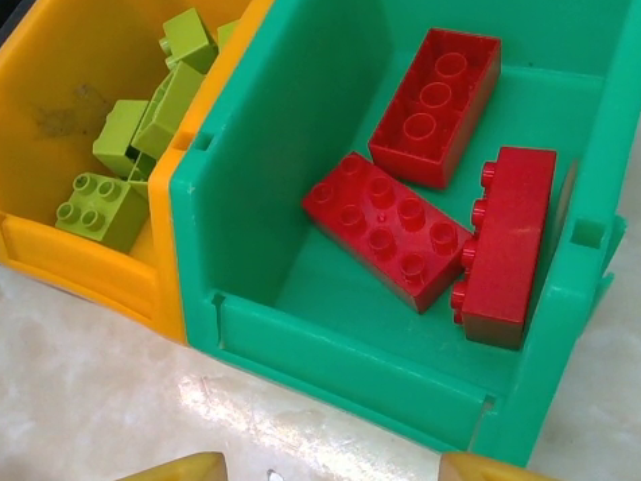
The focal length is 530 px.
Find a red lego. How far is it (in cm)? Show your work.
Pixel: (420, 139)
Opposite edges: (401, 178), (473, 35)
Size in pixels = √((473 − 401)² + (178 − 35)²) = 160 px
Actual size ≈ 6.7 cm
Depth = focal length × actual size / size in pixels = 530 × 6.7 / 160 = 22.2 cm
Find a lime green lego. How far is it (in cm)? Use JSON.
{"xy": [104, 212], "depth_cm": 24.6}
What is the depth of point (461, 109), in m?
0.22
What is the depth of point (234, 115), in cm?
16.6
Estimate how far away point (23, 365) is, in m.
0.26
